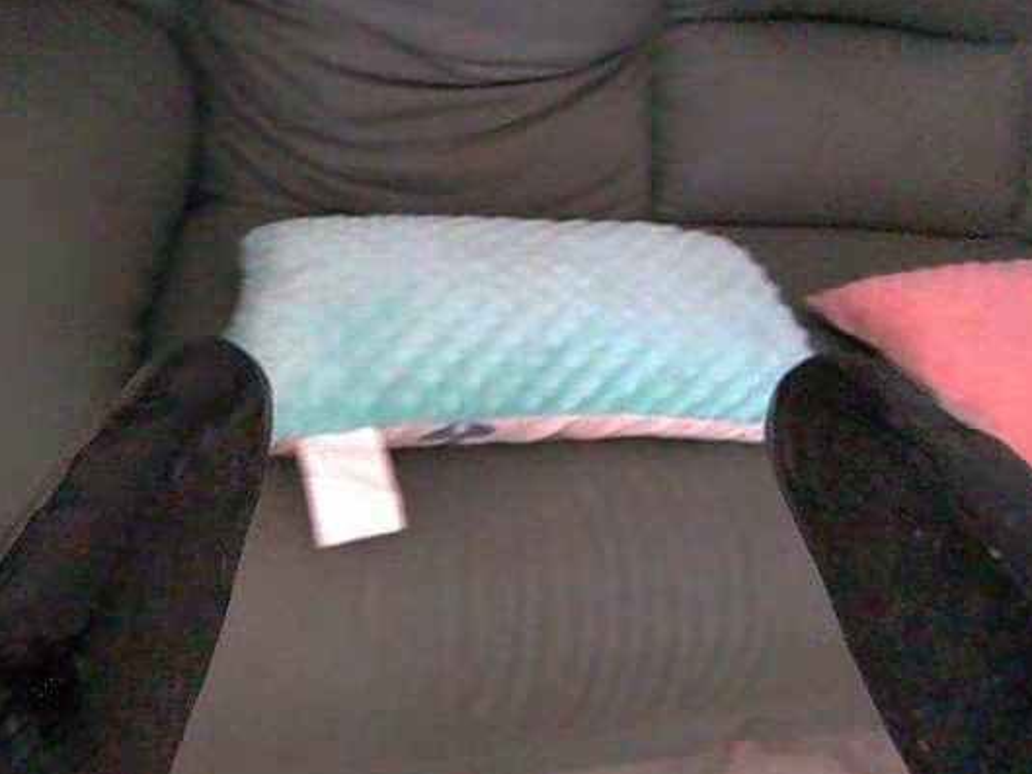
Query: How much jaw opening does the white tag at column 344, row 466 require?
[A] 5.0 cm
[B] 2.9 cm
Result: A
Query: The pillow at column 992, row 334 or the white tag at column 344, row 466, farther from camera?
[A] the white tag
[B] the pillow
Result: B
